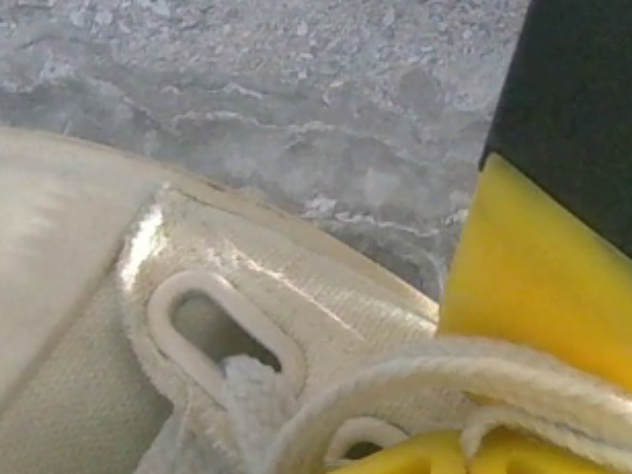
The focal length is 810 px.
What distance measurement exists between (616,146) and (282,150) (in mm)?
126

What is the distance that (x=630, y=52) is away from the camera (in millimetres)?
58

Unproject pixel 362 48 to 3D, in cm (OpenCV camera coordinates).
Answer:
(1.1, -4.7, 19.9)

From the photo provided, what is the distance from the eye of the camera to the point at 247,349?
110 millimetres

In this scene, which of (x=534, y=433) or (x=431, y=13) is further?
(x=431, y=13)

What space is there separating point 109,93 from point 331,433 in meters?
0.12

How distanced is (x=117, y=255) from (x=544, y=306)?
6.2 centimetres

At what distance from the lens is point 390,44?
0.656 feet

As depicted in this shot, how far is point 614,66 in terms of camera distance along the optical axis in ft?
0.19

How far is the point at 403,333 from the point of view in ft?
0.37

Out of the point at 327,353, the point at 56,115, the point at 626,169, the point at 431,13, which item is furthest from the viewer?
the point at 431,13

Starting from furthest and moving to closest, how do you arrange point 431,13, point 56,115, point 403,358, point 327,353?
point 431,13 > point 56,115 > point 327,353 > point 403,358

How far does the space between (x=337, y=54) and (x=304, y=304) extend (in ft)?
0.33

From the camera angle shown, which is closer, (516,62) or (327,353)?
(516,62)

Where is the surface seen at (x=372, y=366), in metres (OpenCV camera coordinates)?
(0.006, 0.014, 0.090)

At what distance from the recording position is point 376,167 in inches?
7.26

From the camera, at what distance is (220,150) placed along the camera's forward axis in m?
0.18

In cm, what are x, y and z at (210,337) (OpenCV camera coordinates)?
(-1.3, 1.3, 11.0)

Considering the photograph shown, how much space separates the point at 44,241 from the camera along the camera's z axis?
0.12 m

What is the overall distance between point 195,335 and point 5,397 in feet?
0.08

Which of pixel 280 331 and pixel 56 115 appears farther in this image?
pixel 56 115

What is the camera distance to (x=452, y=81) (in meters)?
0.20
